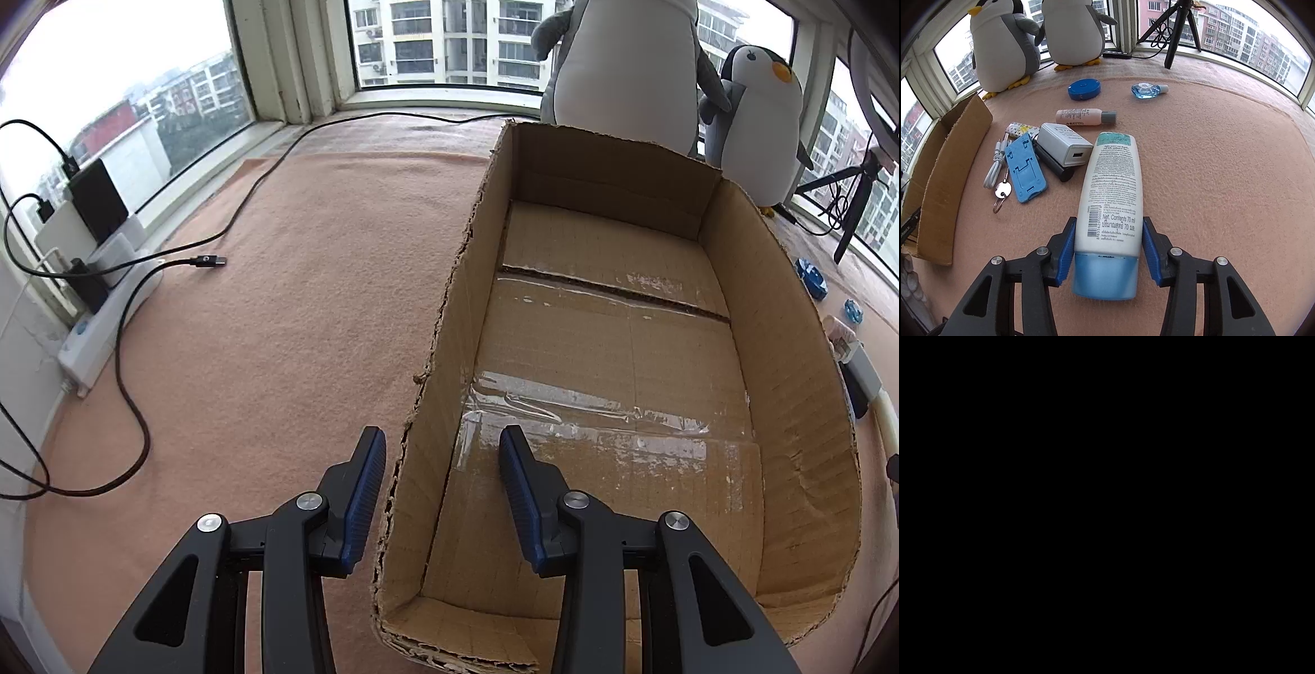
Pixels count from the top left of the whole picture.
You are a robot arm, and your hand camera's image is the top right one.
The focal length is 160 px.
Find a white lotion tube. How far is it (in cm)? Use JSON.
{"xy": [1112, 196], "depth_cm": 10.4}
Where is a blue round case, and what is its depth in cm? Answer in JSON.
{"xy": [1084, 89], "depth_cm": 20.2}
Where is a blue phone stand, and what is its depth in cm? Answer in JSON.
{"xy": [1025, 168], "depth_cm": 14.9}
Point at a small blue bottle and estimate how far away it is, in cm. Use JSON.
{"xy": [1146, 91], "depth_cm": 18.7}
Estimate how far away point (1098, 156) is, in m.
0.13
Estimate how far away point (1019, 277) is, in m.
0.06
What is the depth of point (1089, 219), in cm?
9.8
